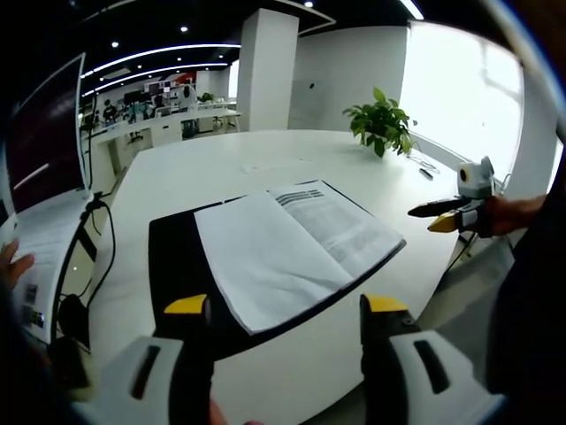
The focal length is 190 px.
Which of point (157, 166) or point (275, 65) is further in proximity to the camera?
point (275, 65)

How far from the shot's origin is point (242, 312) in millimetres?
218

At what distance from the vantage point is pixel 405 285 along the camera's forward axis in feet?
0.87

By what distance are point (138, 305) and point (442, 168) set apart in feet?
6.18

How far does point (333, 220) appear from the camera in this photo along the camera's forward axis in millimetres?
390

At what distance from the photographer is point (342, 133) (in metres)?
1.40

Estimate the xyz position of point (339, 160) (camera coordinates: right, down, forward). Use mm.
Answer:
(231, -224, 757)

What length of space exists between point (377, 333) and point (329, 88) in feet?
11.15

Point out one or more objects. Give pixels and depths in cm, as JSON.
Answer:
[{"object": "potted plant", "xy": [382, 129], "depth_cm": 77.8}]

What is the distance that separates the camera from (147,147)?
3.28 m

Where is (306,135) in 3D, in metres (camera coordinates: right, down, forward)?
(0.137, -0.503, 1.129)

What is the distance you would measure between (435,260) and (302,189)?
0.39m

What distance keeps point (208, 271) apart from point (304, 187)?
33.4 centimetres

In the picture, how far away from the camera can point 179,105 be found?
325.8cm

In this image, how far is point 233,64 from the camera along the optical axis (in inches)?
200.10

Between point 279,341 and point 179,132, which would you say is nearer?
point 279,341

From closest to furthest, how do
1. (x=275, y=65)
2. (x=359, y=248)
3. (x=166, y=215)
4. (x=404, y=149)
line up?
1. (x=359, y=248)
2. (x=166, y=215)
3. (x=404, y=149)
4. (x=275, y=65)

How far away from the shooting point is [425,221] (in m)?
0.44
